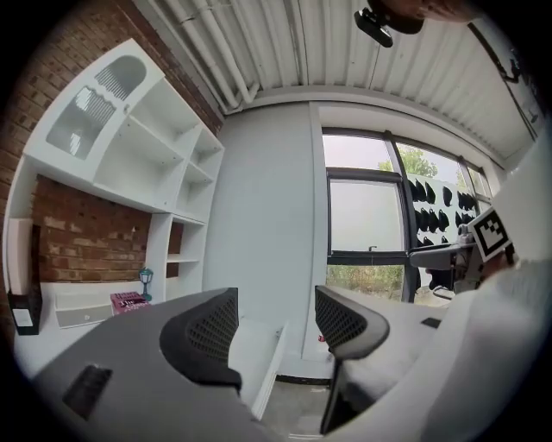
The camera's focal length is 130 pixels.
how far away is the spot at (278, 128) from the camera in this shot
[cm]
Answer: It's roughly 118.3 cm from the lens.
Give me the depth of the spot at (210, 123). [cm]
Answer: It's 117.9 cm away.
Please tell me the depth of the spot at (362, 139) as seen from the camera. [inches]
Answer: It's roughly 53.0 in from the lens.
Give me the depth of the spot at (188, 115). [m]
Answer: Depth: 0.619 m.
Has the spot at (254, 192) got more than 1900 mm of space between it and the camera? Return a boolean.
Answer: false
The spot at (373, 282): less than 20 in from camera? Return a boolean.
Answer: false
